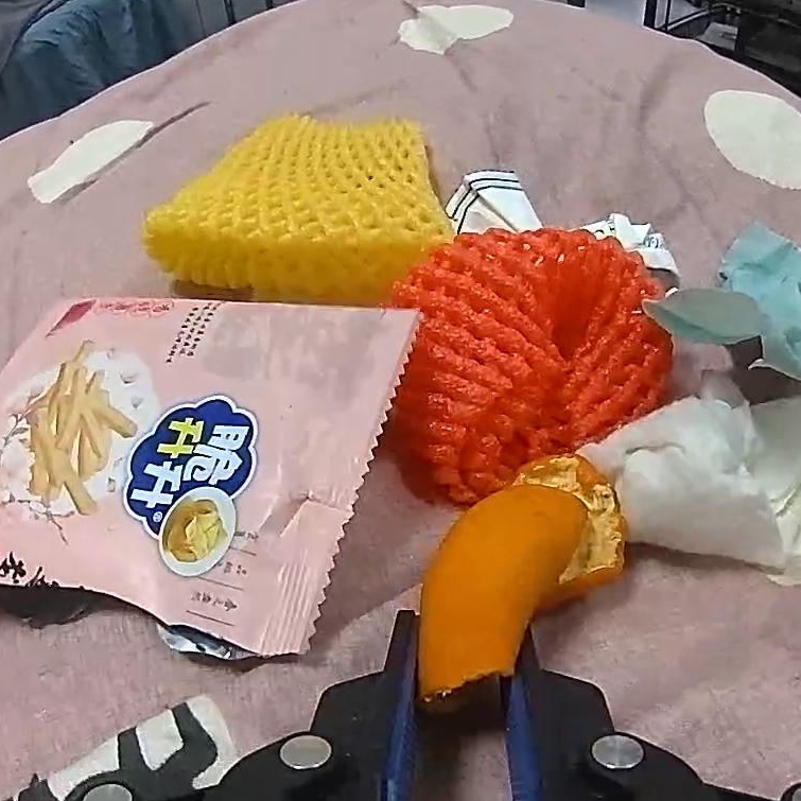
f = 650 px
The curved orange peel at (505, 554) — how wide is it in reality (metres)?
roughly 0.021m
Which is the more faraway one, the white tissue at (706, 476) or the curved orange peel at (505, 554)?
the white tissue
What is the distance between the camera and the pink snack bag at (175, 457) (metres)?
roughly 0.142m
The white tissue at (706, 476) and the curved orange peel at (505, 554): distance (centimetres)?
roughly 5.8cm
